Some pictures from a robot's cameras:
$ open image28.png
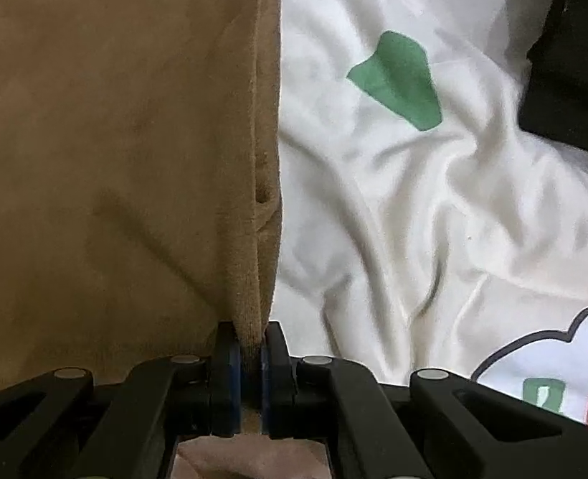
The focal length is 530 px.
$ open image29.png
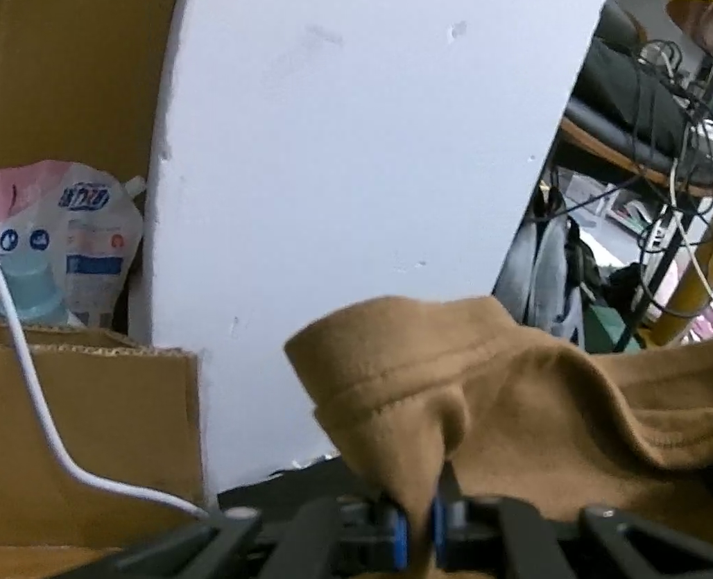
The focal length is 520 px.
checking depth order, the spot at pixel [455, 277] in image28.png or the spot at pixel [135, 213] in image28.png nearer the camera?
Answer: The spot at pixel [135, 213] in image28.png, by the look of it.
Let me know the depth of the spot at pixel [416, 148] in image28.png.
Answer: I'd estimate 25.4 cm.
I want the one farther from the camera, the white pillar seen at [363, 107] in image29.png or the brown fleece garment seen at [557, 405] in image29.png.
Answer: The farther one is the white pillar.
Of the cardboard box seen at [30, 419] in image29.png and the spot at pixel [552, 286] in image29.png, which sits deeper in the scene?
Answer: The spot at pixel [552, 286] in image29.png, it's more distant.
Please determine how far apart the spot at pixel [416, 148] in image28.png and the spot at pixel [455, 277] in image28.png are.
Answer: Somewhere around 6.5 cm.
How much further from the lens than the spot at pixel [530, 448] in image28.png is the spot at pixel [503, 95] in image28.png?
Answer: Estimated 17.3 cm.
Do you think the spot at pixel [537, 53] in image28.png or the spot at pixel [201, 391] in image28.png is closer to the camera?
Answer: Looks like the spot at pixel [201, 391] in image28.png.
